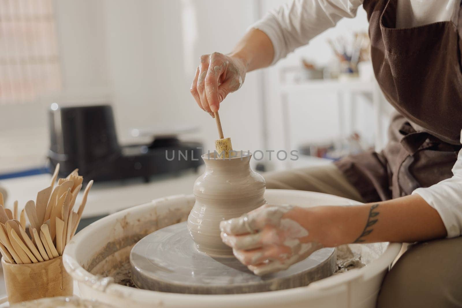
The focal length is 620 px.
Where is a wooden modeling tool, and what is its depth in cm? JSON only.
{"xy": [82, 207], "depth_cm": 96.8}
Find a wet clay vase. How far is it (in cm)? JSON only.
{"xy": [223, 199], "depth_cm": 89.6}
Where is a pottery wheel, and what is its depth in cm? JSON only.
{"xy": [210, 273], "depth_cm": 85.0}
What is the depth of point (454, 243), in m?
0.800
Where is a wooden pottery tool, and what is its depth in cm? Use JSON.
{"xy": [222, 141], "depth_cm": 93.0}
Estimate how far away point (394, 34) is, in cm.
96.4
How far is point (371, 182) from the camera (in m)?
1.156
